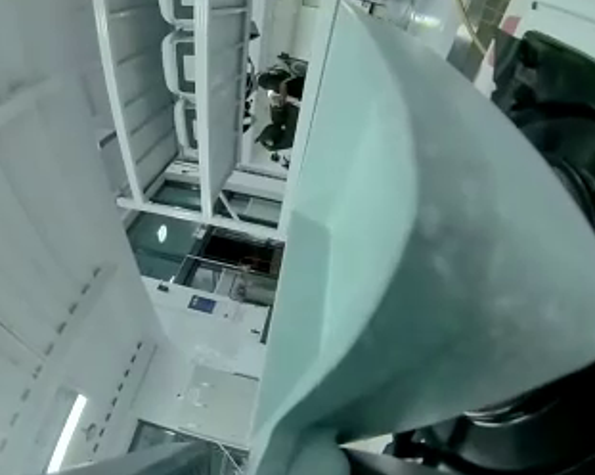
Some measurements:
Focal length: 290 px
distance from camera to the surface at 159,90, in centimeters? Roughly 146.6 cm from the viewpoint.
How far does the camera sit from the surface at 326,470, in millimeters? About 58 mm from the camera.
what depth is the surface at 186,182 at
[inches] Depth: 240.4 in.
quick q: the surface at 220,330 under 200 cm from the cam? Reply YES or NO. NO.
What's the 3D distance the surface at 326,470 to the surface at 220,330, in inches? Around 186.0 in, point to point.
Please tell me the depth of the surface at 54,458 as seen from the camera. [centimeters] Estimated at 156.8 cm.
